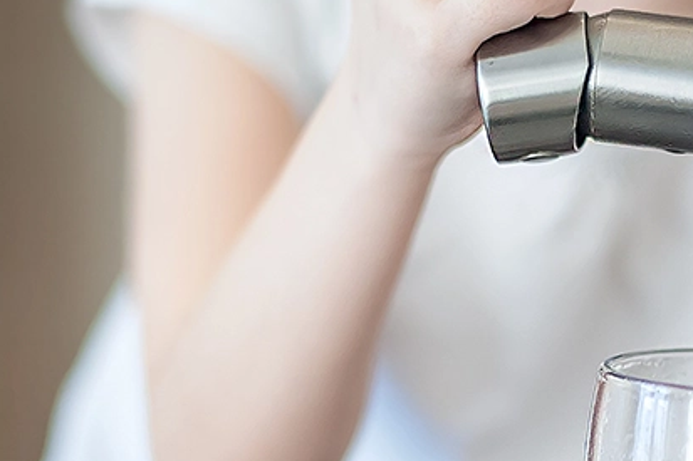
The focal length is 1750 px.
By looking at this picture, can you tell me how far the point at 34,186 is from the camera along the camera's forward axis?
2.26m

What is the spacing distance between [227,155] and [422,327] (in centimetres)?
18

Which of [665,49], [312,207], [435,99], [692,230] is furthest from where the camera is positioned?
[692,230]

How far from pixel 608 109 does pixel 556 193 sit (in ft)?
2.10

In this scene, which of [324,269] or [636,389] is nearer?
[636,389]

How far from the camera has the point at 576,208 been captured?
1.11 metres

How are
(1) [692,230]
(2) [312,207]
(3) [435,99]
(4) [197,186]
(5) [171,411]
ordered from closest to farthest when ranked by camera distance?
(3) [435,99]
(2) [312,207]
(5) [171,411]
(4) [197,186]
(1) [692,230]

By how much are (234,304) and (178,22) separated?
0.35 m

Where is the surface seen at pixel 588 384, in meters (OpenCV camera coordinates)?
(0.15, 0.09, 1.11)

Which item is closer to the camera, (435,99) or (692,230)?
(435,99)

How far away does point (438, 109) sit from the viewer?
0.55 meters

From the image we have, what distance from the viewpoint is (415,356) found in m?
1.07

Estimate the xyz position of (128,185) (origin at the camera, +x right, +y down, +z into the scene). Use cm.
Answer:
(-28, -6, 223)

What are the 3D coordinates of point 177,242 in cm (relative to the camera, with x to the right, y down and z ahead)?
(-9, 1, 95)

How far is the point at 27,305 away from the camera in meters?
2.29

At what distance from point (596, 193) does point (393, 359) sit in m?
0.17

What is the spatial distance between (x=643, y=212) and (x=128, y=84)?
341 mm

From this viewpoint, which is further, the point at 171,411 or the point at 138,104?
the point at 138,104

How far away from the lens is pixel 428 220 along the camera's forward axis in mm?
1082

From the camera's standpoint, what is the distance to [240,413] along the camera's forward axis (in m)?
0.76

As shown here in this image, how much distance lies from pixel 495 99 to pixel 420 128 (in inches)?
3.8

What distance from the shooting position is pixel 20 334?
7.50 feet

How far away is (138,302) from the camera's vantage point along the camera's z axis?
3.32ft
